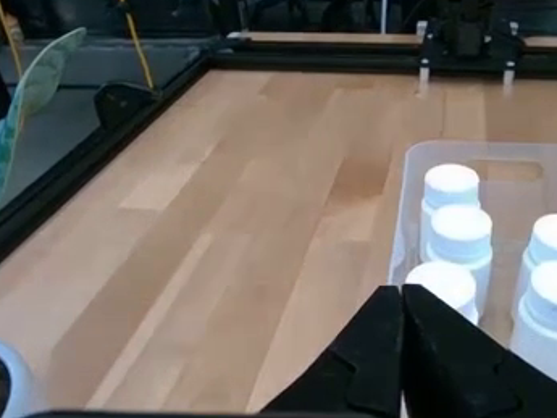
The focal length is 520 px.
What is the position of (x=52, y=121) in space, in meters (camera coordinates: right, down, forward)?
(-1.078, -0.419, 2.656)

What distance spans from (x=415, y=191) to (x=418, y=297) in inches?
11.14

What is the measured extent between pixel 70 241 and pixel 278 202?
0.584ft

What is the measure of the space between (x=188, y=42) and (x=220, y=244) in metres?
3.14

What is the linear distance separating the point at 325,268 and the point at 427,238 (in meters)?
0.09

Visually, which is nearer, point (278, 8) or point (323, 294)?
point (323, 294)

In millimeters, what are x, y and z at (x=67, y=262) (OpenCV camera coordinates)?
(-167, 43, 436)

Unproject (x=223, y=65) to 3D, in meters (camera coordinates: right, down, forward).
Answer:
(-0.077, -0.208, 0.773)

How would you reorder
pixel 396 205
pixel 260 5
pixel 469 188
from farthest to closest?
1. pixel 260 5
2. pixel 396 205
3. pixel 469 188

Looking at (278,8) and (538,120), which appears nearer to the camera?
(538,120)

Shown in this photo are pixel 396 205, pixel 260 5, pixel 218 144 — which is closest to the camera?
pixel 396 205

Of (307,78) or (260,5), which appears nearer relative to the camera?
(307,78)

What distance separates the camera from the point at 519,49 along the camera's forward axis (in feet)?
2.12

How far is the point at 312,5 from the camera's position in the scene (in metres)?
2.85

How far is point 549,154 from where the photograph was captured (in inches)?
13.65

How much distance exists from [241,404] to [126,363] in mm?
84

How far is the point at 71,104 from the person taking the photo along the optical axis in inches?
112.67

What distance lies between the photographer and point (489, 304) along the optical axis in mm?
342

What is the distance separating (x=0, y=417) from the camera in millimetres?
245

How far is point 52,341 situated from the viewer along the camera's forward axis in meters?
0.37

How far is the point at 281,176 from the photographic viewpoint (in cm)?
51.3

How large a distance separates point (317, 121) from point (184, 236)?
0.770 feet

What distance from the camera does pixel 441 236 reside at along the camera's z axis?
30.7 cm
